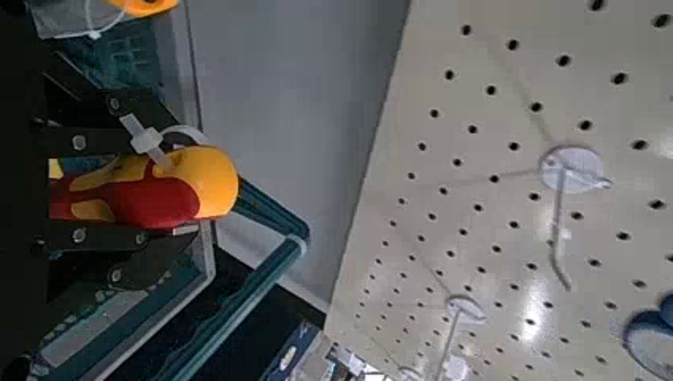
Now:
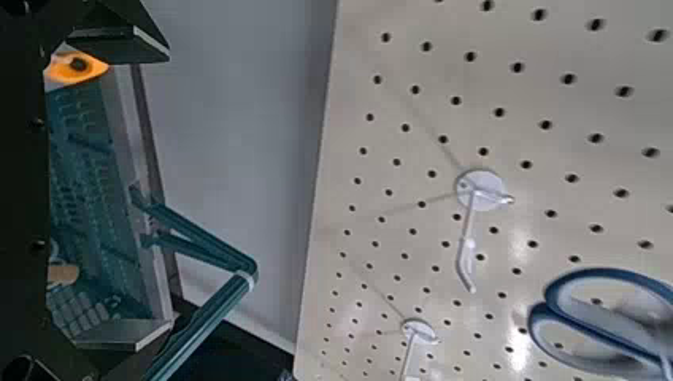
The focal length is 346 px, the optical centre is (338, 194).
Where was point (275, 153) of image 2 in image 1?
[327, 108]
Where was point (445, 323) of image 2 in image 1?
[496, 304]
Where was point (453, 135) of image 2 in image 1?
[549, 103]
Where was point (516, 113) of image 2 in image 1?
[642, 81]
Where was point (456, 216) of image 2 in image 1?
[533, 196]
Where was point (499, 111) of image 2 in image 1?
[619, 77]
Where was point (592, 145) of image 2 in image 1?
out of view
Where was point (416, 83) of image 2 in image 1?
[515, 37]
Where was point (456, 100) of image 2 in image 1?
[564, 61]
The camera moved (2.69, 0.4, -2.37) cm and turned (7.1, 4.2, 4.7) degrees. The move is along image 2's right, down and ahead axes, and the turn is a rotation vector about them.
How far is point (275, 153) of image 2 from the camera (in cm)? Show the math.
In image 1: (327, 108)
Lens distortion: small
Without the rotation = (327, 108) rotated by (-7.1, -4.2, -4.7) degrees = (297, 154)
Parallax in x = 297 − 275 = 22 px
Pixels from centre = 297 − 338 = -41 px
Depth = (focal length × move right − pixels from centre × move ahead) ÷ parallax = (346 × 2.69 − (-41) × (-2.37)) ÷ 22 = (930.74 − 97.17) ÷ 22 = 833.57 ÷ 22 = 37.9 cm
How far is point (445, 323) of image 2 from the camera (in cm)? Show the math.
In image 1: (496, 304)
Lens distortion: small
Without the rotation = (496, 304) rotated by (-7.1, -4.2, -4.7) degrees = (483, 336)
Parallax in x = 483 − 445 = 38 px
Pixels from centre = 483 − 338 = 145 px
Depth = (focal length × move right − pixels from centre × move ahead) ÷ parallax = (346 × 2.69 − 145 × (-2.37)) ÷ 38 = (930.74 − (-343.65)) ÷ 38 = 1274.39 ÷ 38 = 33.5 cm
